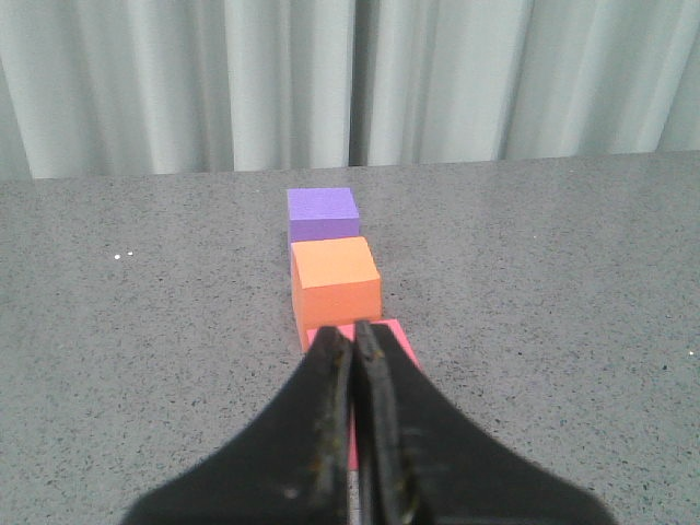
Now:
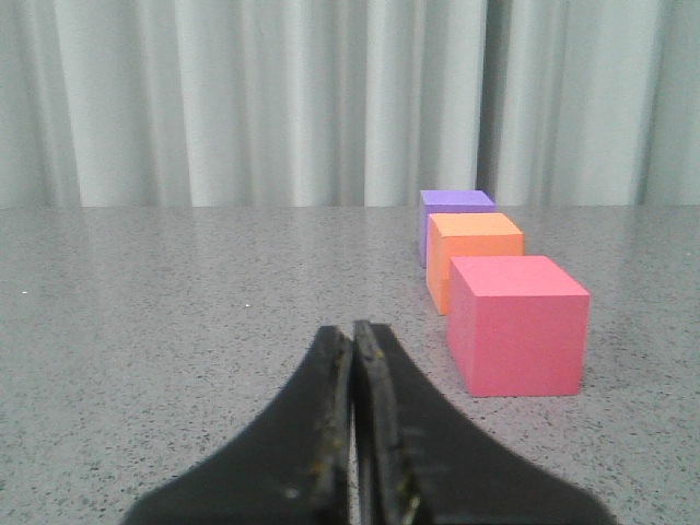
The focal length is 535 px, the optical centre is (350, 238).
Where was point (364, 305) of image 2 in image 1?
[226, 343]
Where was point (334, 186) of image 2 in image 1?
[198, 146]
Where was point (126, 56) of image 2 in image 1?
out of view
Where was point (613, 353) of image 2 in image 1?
[452, 394]
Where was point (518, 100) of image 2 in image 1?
[391, 59]
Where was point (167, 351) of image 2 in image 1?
[10, 440]
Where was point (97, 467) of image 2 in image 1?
out of view
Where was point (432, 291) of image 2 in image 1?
[295, 320]
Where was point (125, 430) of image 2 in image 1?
out of view
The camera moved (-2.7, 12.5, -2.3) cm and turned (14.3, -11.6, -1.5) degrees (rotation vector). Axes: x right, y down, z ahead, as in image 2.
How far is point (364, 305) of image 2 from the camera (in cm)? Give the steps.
Same point in image 1: (226, 343)
Lens distortion: small
With the camera's turn undone = (226, 343) rotated by (-14.3, 11.6, 1.5) degrees = (327, 485)
Shift in y = 485 - 305 = 180 px
Pixels from centre = 485 - 238 = 247 px
Depth = (focal length * move down - pixels from centre * move ahead) / shift = (535 * 12.5 - 247 * (-2.3)) / 180 = (6687.5 - (-568.1)) / 180 = 7255.6 / 180 = 40.3 cm
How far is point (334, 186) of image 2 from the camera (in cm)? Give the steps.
Same point in image 1: (198, 146)
Lens distortion: small
With the camera's turn undone = (198, 146) rotated by (-14.3, 11.6, 1.5) degrees = (312, 279)
Shift in y = 279 - 186 = 93 px
Pixels from centre = 279 - 238 = 41 px
Depth = (focal length * move down - pixels from centre * move ahead) / shift = (535 * 12.5 - 41 * (-2.3)) / 93 = (6687.5 - (-94.3)) / 93 = 6781.8 / 93 = 72.9 cm
